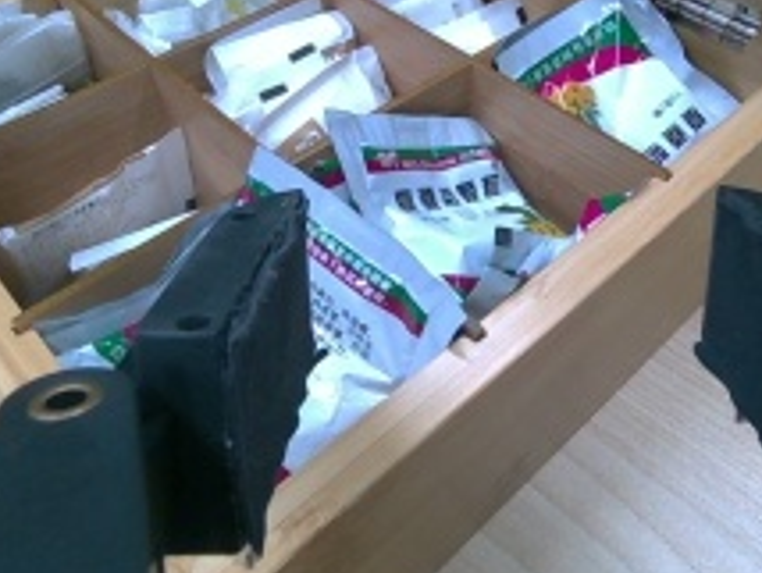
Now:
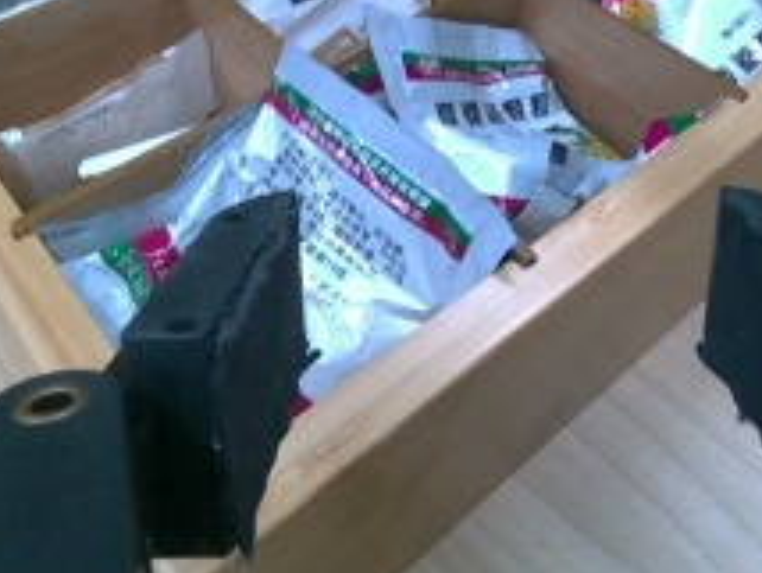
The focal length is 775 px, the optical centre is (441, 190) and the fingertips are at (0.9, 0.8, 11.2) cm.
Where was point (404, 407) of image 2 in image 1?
[376, 469]
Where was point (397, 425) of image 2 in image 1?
[369, 487]
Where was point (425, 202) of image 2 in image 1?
[385, 284]
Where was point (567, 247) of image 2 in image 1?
[513, 320]
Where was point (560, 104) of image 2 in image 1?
[510, 183]
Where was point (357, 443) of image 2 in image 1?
[332, 506]
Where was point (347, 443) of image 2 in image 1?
[322, 507]
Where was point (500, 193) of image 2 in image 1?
[454, 272]
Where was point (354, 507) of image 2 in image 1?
[329, 568]
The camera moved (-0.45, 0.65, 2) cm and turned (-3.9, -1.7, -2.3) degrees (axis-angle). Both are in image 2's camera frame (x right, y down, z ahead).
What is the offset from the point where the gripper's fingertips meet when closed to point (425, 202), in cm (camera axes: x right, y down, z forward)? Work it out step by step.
In image 1: (385, 284)
Lens distortion: small
Without the rotation = (385, 284) rotated by (3.9, 1.7, 2.3) degrees = (406, 229)
Parallax in y = 229 - 202 = 27 px
Pixels from centre = 229 - 190 = 39 px
Depth = (focal length * move down - pixels from centre * move ahead) / parallax = (775 * 0.65 - 39 * 2) / 27 = (503.75 - 78) / 27 = 425.75 / 27 = 15.8 cm
Right of the camera = (x - centre x) * depth / focal length = (425 - 441) * 15.8 / 775 = -0.3 cm
Down from the camera = (y - centre y) * depth / focal length = (202 - 190) * 15.8 / 775 = 0.2 cm
Offset = (right, down, depth) - fingertips = (-0.3, 0.2, 15.8) - (0.9, 0.8, 11.2) = (-1.2, -0.6, 4.6) cm
Between the fingers? no
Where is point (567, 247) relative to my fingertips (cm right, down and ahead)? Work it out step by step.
In image 1: (513, 320)
Lens distortion: small
Without the rotation = (513, 320) rotated by (3.9, 1.7, 2.3) degrees = (531, 270)
Parallax in x = 531 - 567 = -36 px
Pixels from centre = 531 - 441 = 90 px
Depth = (focal length * move right - pixels from centre * move ahead) / parallax = (775 * (-0.45) - 90 * 2) / (-36) = (-348.75 - 180) / (-36) = -528.75 / (-36) = 14.7 cm
Right of the camera = (x - centre x) * depth / focal length = (567 - 441) * 14.7 / 775 = 2.4 cm
Down from the camera = (y - centre y) * depth / focal length = (247 - 190) * 14.7 / 775 = 1.1 cm
Offset = (right, down, depth) - fingertips = (2.4, 1.1, 14.7) - (0.9, 0.8, 11.2) = (1.5, 0.3, 3.5) cm
Between the fingers? no
